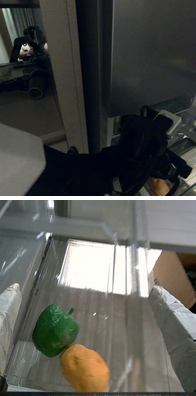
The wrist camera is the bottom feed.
farther one between the point at (147, 228) and the green pepper near (55, 330):
the point at (147, 228)
distance from camera to the tan potato near (84, 368):
28.5cm
the point at (70, 353) distance from lens:
30.1cm
depth at the point at (101, 218):
45.9cm
